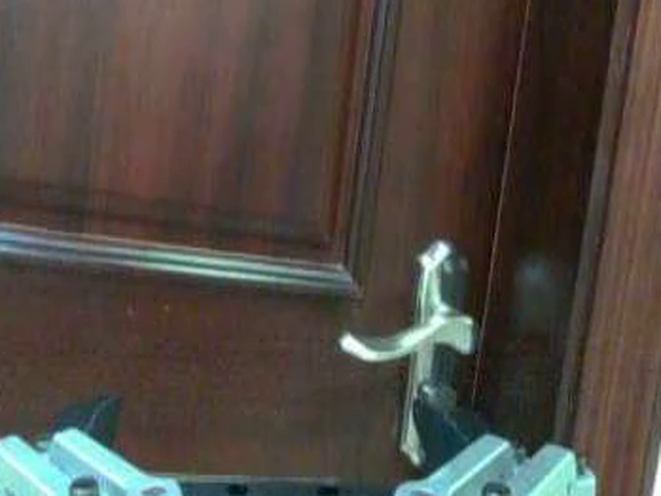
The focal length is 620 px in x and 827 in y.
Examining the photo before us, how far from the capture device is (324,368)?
52.5 centimetres

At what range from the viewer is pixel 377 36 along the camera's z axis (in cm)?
50.1

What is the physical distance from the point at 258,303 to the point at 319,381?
0.245ft

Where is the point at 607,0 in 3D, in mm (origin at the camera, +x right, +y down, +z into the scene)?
(195, -133, 465)

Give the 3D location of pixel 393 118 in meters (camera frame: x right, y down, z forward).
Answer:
(0.050, -0.081, 0.515)

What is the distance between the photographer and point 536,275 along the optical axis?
20.25 inches

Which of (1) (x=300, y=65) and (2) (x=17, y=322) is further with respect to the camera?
(1) (x=300, y=65)

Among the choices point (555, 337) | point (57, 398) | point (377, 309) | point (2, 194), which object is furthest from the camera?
point (377, 309)

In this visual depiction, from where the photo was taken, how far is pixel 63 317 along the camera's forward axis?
44.4 cm

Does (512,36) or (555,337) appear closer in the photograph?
(555,337)

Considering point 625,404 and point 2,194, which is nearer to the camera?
point 2,194

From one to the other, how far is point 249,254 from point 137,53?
0.480 feet

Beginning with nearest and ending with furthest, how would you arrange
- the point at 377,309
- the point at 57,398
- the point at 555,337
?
1. the point at 57,398
2. the point at 555,337
3. the point at 377,309

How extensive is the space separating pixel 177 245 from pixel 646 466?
1.201 feet

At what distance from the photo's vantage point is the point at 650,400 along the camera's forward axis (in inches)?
18.97

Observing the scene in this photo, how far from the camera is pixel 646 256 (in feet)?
1.541

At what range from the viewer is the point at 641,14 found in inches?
17.84

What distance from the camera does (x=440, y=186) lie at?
0.538 meters

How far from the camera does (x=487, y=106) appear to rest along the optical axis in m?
0.543

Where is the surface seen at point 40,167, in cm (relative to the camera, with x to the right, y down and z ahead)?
(-21.3, -4.4, 42.5)

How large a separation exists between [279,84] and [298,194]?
0.068m

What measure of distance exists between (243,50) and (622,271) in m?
0.299
